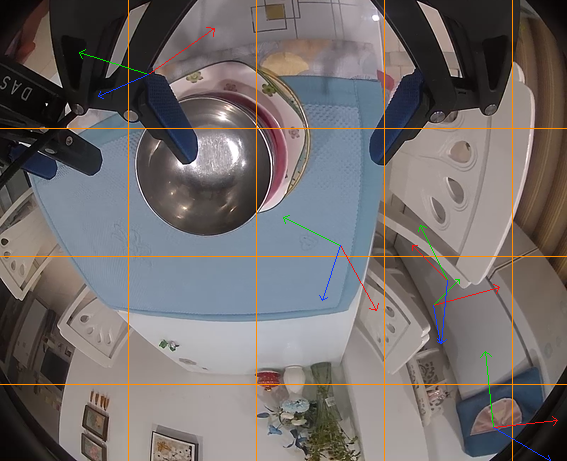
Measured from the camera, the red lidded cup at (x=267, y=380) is 749 millimetres away.
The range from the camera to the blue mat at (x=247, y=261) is 384 millimetres.
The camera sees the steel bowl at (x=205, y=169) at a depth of 187 millimetres.
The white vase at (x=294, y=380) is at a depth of 728 millimetres.
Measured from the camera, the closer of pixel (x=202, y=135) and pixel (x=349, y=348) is pixel (x=202, y=135).
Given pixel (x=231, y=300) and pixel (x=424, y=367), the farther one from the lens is pixel (x=424, y=367).
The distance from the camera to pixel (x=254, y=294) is 442 millimetres.
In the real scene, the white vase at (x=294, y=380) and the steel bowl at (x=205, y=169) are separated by 885 millimetres, point to point.
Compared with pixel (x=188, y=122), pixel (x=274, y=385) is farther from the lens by 656 millimetres.
